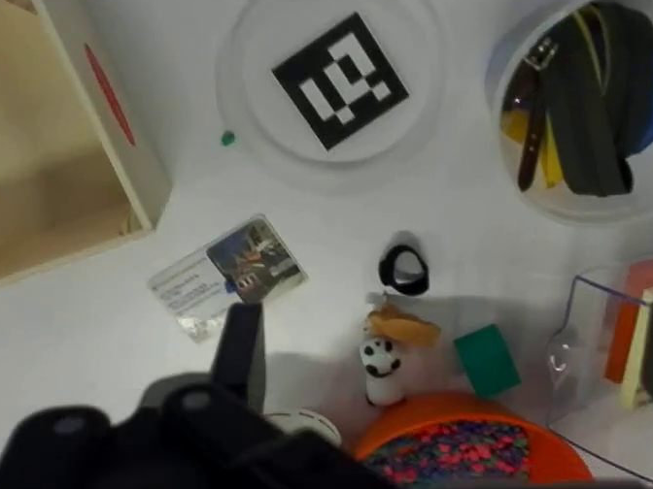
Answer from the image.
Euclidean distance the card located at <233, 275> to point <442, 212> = 13.2 cm
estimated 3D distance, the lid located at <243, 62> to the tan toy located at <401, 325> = 18.4 cm
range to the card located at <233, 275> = 43.8 cm
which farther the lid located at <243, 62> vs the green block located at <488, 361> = the green block
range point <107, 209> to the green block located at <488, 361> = 24.5 cm
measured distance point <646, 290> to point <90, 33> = 33.4 cm
